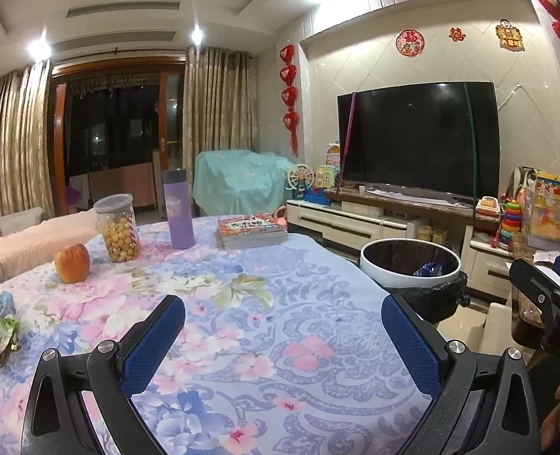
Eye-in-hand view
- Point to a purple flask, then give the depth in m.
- (x=178, y=209), 0.53 meters
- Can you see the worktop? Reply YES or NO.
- YES
